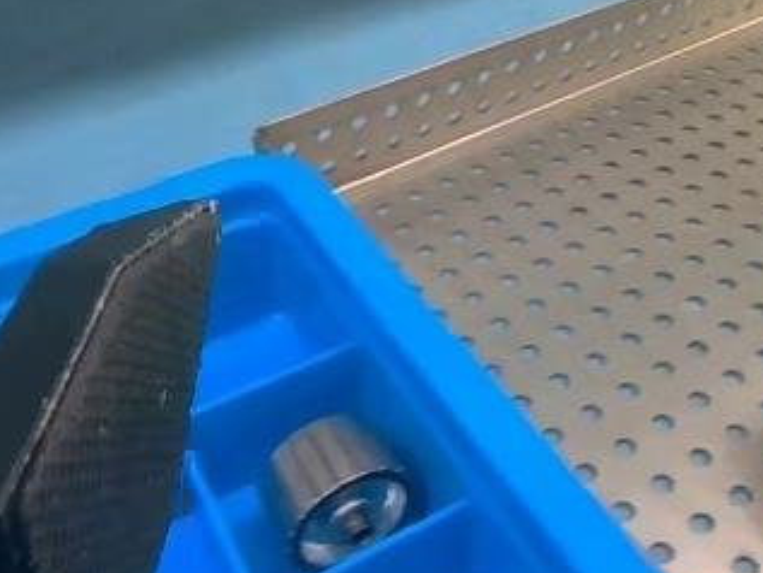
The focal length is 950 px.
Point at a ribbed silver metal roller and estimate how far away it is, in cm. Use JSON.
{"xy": [342, 492], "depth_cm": 21.9}
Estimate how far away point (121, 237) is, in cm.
8.9
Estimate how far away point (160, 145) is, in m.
0.41
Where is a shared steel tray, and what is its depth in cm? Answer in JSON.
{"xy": [593, 184], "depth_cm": 37.3}
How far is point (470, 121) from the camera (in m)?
0.40
